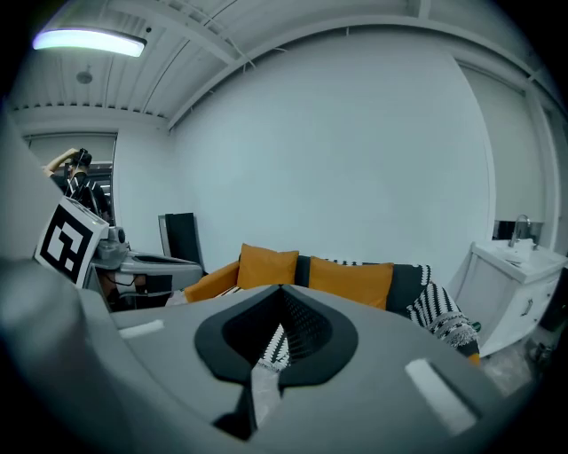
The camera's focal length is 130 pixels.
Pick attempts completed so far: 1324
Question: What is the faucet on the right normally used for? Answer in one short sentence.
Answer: It is used to turn running water on and off at a sink.

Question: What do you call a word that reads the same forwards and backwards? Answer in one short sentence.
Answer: It is called a palindrome.

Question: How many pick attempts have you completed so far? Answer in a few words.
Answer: 1324 pick attempts

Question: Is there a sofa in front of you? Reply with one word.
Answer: Yes

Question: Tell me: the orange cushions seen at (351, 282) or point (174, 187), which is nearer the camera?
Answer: the orange cushions seen at (351, 282)

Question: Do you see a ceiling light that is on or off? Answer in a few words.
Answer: It is on.

